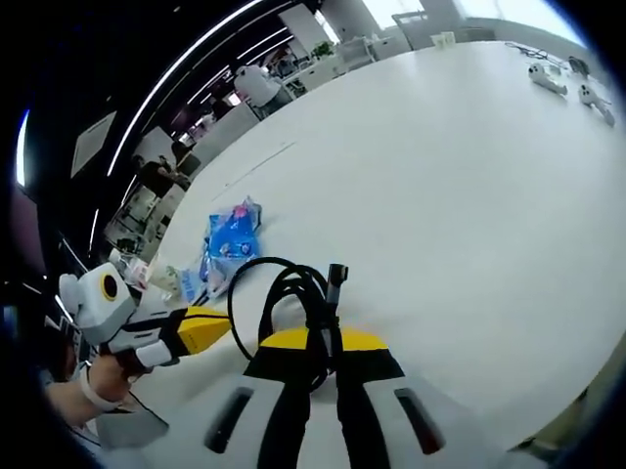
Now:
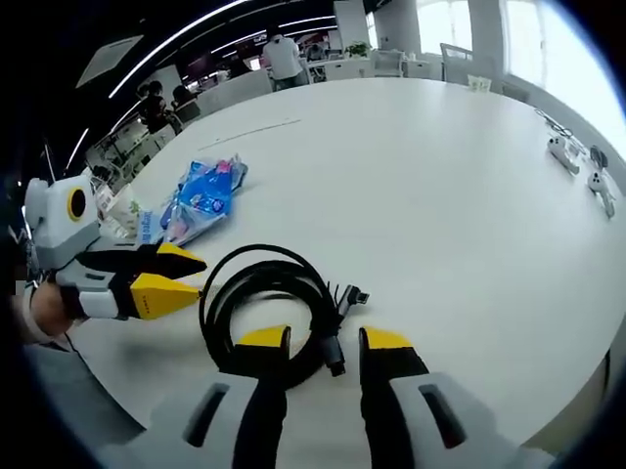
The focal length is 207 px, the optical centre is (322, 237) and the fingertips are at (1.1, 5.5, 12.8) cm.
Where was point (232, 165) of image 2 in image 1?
[247, 208]
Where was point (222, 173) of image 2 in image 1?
[240, 217]
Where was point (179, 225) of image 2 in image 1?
[217, 275]
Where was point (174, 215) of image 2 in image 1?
[210, 267]
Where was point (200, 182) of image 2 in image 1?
[223, 231]
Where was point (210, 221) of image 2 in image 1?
[243, 264]
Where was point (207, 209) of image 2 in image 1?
[238, 254]
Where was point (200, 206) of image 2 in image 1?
[230, 254]
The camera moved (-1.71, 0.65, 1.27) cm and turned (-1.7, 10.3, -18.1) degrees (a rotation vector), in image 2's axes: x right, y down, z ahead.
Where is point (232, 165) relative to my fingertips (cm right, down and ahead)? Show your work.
Same point in image 1: (247, 208)
Lens distortion: too large to triangulate
Depth by eye ≈ 27.6 cm
Right of the camera ≈ -13.6 cm
Down from the camera ≈ -10.9 cm
Offset = (right, down, depth) - fingertips = (-13.6, -10.9, 27.6) - (1.1, 5.5, 12.8) = (-14.7, -16.4, 14.8) cm
Between the fingers? no
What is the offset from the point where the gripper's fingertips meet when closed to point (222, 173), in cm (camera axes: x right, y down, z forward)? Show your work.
Same point in image 1: (240, 217)
Lens distortion: too large to triangulate
Depth by eye ≈ 26.5 cm
Right of the camera ≈ -14.6 cm
Down from the camera ≈ -9.4 cm
Offset = (right, down, depth) - fingertips = (-14.6, -9.4, 26.5) - (1.1, 5.5, 12.8) = (-15.7, -14.9, 13.7) cm
Between the fingers? no
